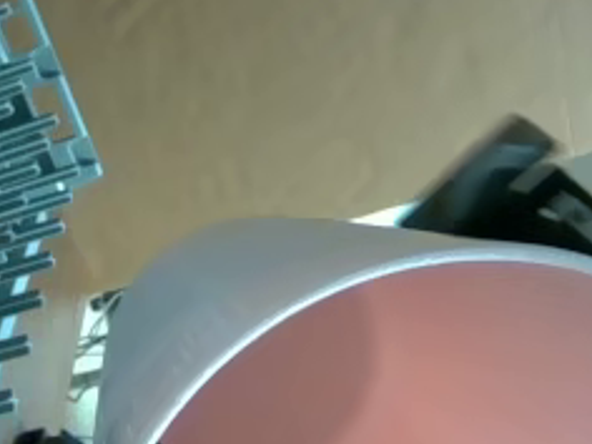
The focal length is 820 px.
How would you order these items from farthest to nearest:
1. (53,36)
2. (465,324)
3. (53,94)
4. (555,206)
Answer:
(53,36)
(53,94)
(555,206)
(465,324)

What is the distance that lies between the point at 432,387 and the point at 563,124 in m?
0.896

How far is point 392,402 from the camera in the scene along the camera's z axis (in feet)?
0.514

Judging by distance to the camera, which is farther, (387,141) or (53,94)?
(387,141)

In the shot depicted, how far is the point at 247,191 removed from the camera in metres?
0.980

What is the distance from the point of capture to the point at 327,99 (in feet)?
3.116

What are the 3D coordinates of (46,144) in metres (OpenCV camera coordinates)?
(-0.215, -0.067, 0.682)

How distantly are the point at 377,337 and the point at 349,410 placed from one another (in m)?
0.016

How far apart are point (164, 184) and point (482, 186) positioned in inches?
27.59

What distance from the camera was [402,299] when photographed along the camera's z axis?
0.146m

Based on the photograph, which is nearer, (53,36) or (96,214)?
(53,36)

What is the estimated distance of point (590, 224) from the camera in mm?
309

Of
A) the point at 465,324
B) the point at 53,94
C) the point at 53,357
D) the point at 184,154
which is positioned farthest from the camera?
the point at 184,154

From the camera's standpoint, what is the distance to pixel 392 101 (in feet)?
3.150

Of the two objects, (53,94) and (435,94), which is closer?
(53,94)

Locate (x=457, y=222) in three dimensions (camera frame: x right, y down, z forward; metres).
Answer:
(0.051, 0.000, 0.291)

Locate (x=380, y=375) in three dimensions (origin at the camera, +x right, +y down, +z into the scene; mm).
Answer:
(14, 28, 157)

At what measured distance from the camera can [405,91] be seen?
95.8 centimetres

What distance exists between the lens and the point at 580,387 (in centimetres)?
13.3

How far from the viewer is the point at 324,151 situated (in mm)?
973

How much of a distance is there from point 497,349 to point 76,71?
823mm

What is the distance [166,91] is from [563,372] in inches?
32.48
